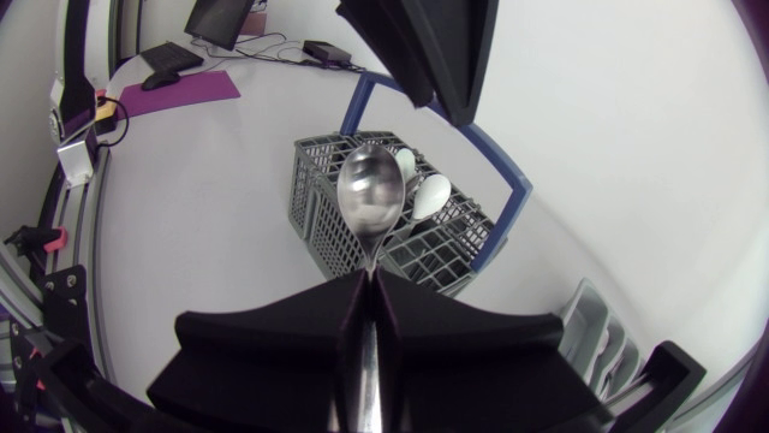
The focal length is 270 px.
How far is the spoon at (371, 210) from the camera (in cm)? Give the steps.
Real size ≈ 2.5 cm
Opposite edges: (345, 222), (404, 197)
Size in the image = √((404 - 345)² + (222 - 197)²) = 64 px
Distance = focal length · real size / size in the image = 270 · 2.5 / 64 = 10.5 cm
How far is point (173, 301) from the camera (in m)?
0.222
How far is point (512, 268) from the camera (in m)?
0.418
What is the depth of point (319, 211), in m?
0.287
